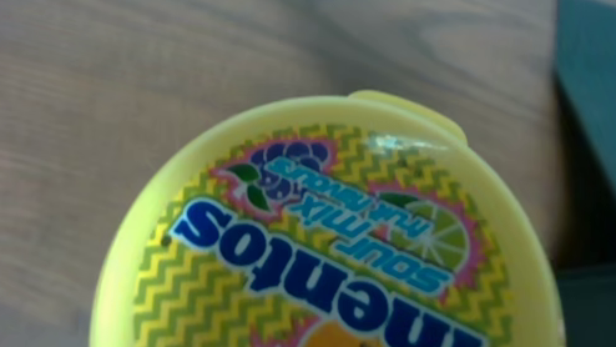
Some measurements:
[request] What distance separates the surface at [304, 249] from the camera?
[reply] 2.4 inches
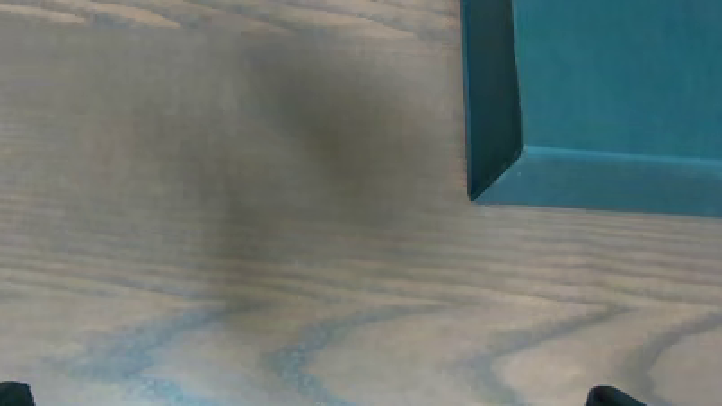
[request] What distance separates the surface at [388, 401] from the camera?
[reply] 13.0 inches
